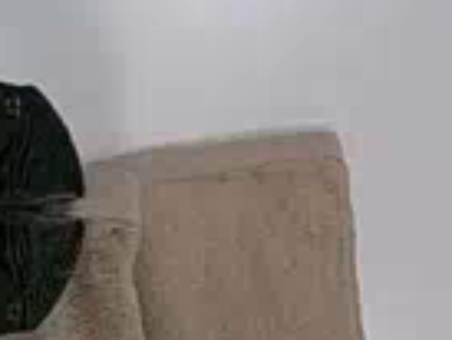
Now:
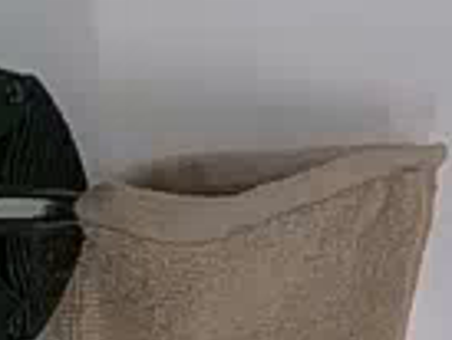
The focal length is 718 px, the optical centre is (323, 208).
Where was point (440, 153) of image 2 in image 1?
moved
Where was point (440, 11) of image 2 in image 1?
out of view
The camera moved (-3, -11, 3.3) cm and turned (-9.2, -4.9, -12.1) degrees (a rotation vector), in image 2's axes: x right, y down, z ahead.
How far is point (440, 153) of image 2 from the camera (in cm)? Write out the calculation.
In image 1: it moved, so can't triangulate
Estimated depth ≈ 32.4 cm
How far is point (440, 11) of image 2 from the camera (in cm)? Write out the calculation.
In image 1: out of view, so can't triangulate
Estimated depth ≈ 30.8 cm
